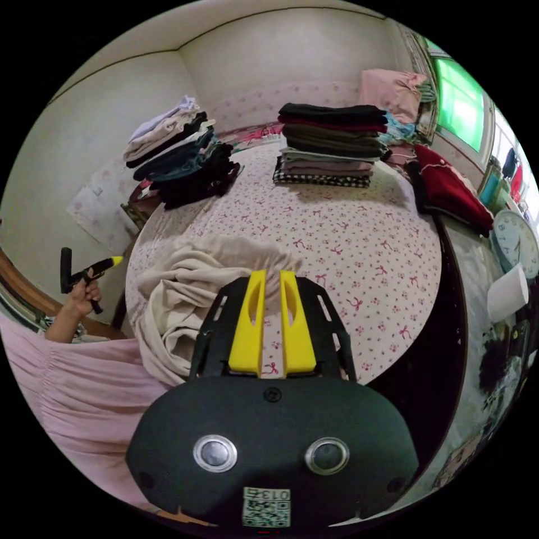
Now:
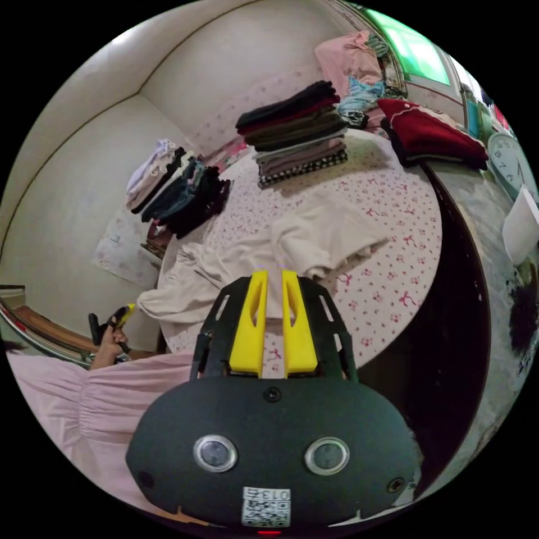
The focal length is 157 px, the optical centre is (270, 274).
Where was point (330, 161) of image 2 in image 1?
[353, 183]
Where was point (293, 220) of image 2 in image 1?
[308, 228]
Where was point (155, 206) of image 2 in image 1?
[153, 166]
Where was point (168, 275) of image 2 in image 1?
[146, 248]
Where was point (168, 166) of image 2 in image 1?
[185, 126]
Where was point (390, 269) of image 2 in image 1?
[395, 303]
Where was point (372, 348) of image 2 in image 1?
[371, 373]
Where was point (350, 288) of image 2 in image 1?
[358, 313]
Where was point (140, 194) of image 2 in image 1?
[144, 147]
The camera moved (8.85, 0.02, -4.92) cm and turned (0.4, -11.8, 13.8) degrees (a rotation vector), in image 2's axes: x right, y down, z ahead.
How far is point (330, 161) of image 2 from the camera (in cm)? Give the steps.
Match in image 1: (353, 183)
Lens distortion: too large to triangulate
Depth ≈ 45.9 cm
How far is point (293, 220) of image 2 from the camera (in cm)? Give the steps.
Match in image 1: (308, 228)
Lens distortion: small
Without the rotation = (308, 228) rotated by (-0.4, 11.8, -13.8) degrees = (331, 214)
Shift in x = 331 - 293 = 38 px
Pixels from centre = 331 - 270 = 61 px
Depth = (focal length · move right - pixels from centre · move ahead) / shift = (157 · 8.85 - 61 · (-4.92)) / 38 = (1389.45 - (-300.12)) / 38 = 1689.57 / 38 = 44.5 cm
